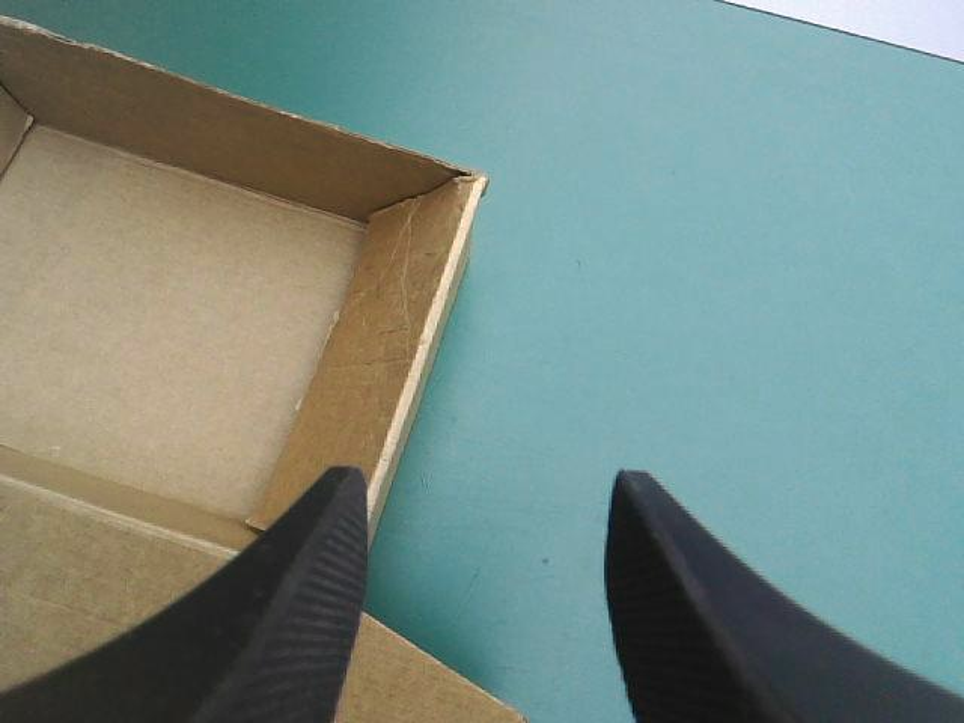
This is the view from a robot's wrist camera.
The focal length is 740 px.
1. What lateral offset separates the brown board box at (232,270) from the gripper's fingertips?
left: 14.3 cm
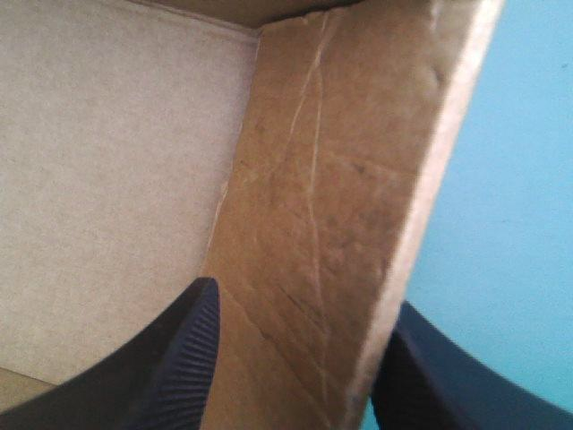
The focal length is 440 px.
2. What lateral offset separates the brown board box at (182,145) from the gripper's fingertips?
left: 4.6 cm
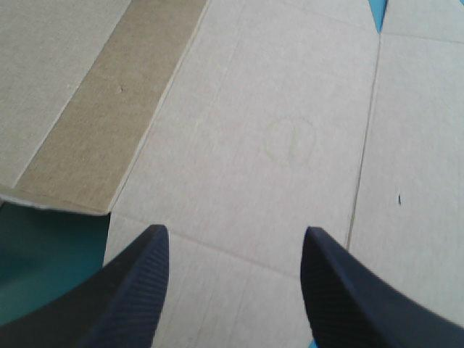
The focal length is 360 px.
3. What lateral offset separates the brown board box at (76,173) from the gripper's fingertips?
left: 13.5 cm
